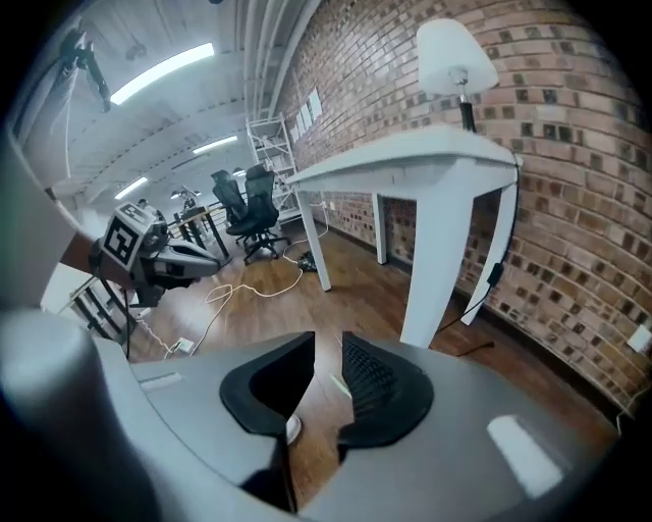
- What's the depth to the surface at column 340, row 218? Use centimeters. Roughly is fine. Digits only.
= 171
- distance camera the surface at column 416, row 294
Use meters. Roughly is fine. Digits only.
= 0.22
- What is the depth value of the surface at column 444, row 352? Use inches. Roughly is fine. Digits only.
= 21
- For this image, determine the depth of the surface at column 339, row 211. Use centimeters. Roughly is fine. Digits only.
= 166
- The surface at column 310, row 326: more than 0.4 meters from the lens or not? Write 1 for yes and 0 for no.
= 1
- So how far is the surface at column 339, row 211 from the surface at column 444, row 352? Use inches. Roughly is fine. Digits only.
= 60
